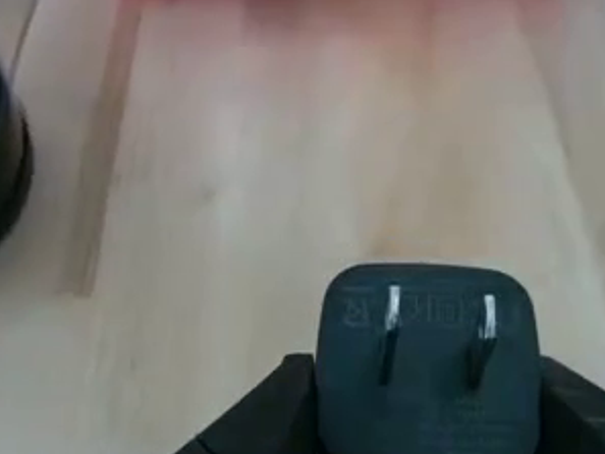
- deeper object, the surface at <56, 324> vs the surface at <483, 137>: the surface at <483, 137>
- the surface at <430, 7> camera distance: 331 millimeters
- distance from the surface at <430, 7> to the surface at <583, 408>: 285 millimeters
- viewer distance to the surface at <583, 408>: 79 millimeters
